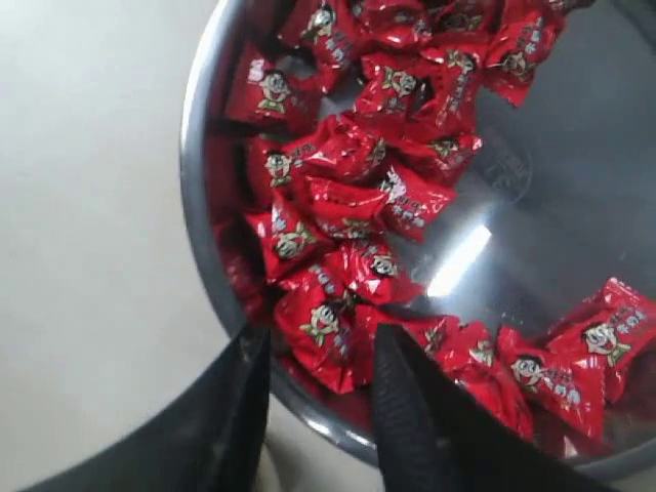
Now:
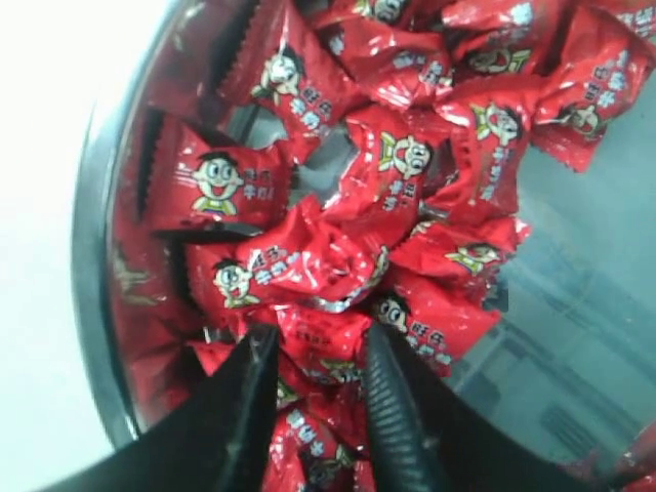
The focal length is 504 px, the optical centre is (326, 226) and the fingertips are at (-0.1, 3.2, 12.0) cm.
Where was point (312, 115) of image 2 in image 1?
[339, 51]
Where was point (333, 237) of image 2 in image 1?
[348, 127]
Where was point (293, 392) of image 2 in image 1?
[314, 235]
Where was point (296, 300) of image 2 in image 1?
[321, 175]
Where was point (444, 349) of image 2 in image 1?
[420, 214]
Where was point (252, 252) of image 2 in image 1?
[293, 147]
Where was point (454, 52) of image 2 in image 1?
[434, 18]
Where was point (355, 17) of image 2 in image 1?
out of view
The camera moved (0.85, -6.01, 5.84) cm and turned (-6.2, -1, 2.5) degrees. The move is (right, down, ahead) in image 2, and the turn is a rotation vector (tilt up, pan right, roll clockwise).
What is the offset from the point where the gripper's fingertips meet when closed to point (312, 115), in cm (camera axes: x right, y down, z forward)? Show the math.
Match in image 1: (339, 51)
Lens distortion: small
With the camera's turn undone = (339, 51) rotated by (6.2, 1, -2.5) degrees = (339, -13)
Disparity in y = -13 - 115 = -128 px
Pixels from centre = -13 - 226 = -239 px
Depth = (focal length × move down - pixels from centre × move ahead) / disparity = (504 × (-6.01) - (-239) × 5.84) / (-128) = (-3029.04 - (-1395.76)) / (-128) = -1633.28 / (-128) = 12.8 cm
Right of the camera = (x - centre x) × depth / focal length = (312 - 326) × 12.8 / 504 = -0.4 cm
Down from the camera = (y - centre y) × depth / focal length = (115 - 226) × 12.8 / 504 = -2.8 cm
From the fingertips = (right, down, depth) - fingertips = (-0.4, -2.8, 12.8) - (-0.1, 3.2, 12.0) = (-0.3, -6.0, 0.8) cm
Between the fingers? no
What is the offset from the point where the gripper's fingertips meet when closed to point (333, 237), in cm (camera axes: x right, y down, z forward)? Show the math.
Match in image 1: (348, 127)
Lens distortion: small
With the camera's turn undone = (348, 127) rotated by (6.2, 1, -2.5) degrees = (352, 68)
Disparity in y = 68 - 237 = -169 px
Pixels from centre = 68 - 226 = -158 px
Depth = (focal length × move down - pixels from centre × move ahead) / disparity = (504 × (-6.01) - (-158) × 5.84) / (-169) = (-3029.04 - (-922.72)) / (-169) = -2106.32 / (-169) = 12.5 cm
Right of the camera = (x - centre x) × depth / focal length = (333 - 326) × 12.5 / 504 = 0.2 cm
Down from the camera = (y - centre y) × depth / focal length = (237 - 226) × 12.5 / 504 = 0.3 cm
From the fingertips = (right, down, depth) - fingertips = (0.2, 0.3, 12.5) - (-0.1, 3.2, 12.0) = (0.3, -2.9, 0.5) cm
Between the fingers? no
